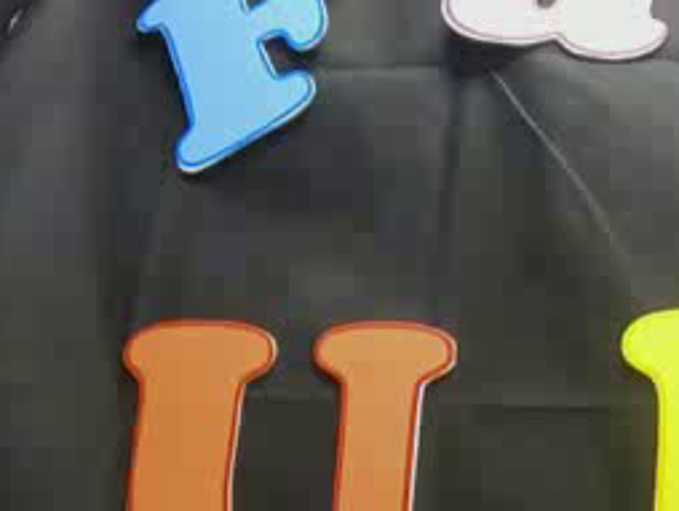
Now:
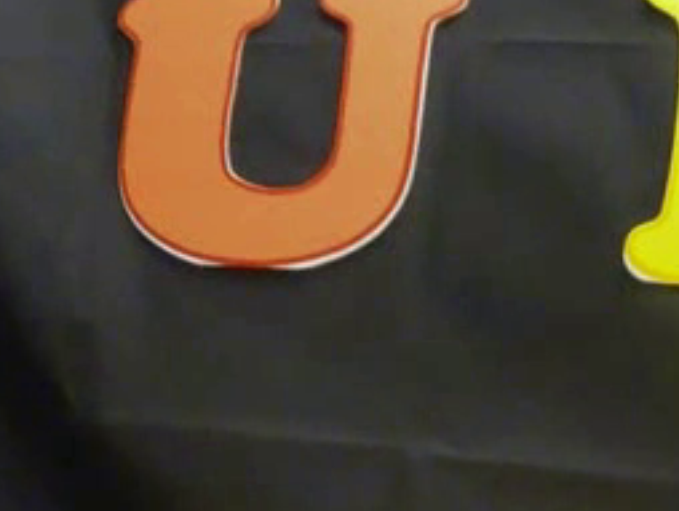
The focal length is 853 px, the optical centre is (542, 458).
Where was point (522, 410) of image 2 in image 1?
out of view
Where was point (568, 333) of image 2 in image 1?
out of view
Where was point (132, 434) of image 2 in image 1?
out of view
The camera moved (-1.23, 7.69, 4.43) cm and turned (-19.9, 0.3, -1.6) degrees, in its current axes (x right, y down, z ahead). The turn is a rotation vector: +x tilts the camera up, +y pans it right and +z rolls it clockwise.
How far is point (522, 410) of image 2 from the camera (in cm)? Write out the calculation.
In image 1: out of view, so can't triangulate
Depth ≈ 63.9 cm
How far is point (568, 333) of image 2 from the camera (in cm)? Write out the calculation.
In image 1: out of view, so can't triangulate
Depth ≈ 62.0 cm
